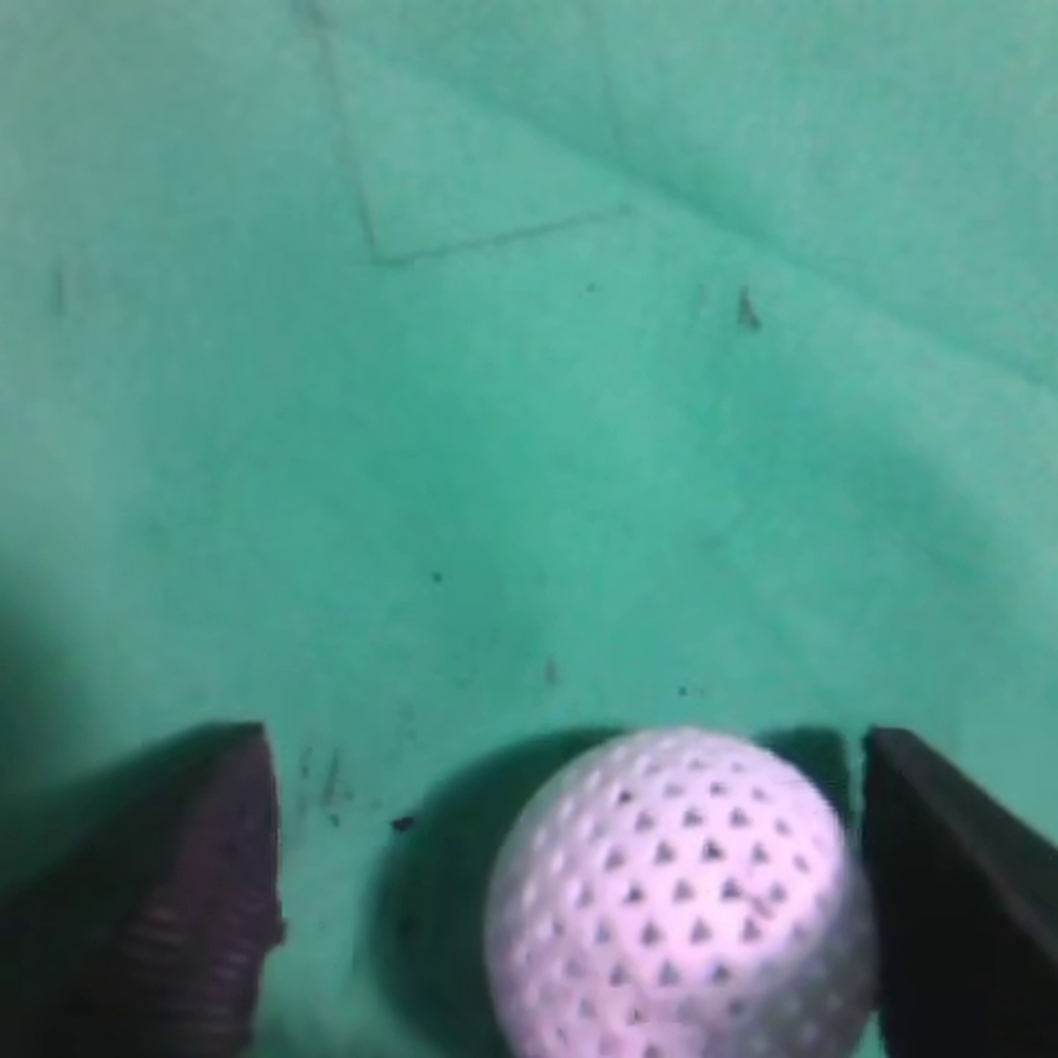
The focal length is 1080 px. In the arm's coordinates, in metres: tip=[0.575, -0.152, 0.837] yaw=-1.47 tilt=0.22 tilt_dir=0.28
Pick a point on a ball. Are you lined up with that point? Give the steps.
Ball: pixel (679, 900)
Where the gripper would land: (560, 688)
Gap right in the image ~ 0.011 m
Gap up in the image ~ -0.007 m
Image right, in the arm's axes = (cos(yaw), sin(yaw)) = (cos(-1.47), sin(-1.47)) = (0.101, -0.995)
Image up, in the arm's axes = (-sin(yaw), cos(yaw)) = (0.995, 0.101)
Move = gap right * image right + gap up * image up = 0.011 * (0.101, -0.995) + (-0.007) * (0.995, 0.101) = (-0.006, -0.012) m
Target = tip + move = (0.575, -0.152) + (-0.006, -0.012) = (0.569, -0.164) m
Distance to move = sqrt((-0.006)**2 + (-0.012)**2) = 0.013 m
Lined up (within 0.02 m)? 0.013 < 0.02, so yes
